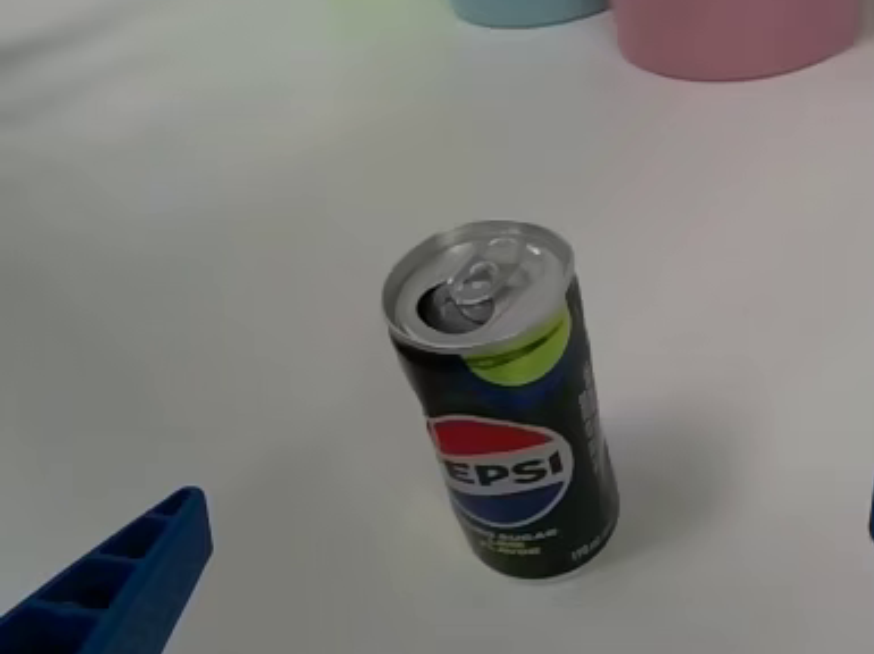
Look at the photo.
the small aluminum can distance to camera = 226 millimeters
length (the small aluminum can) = 111 millimeters
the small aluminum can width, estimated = 47 millimeters
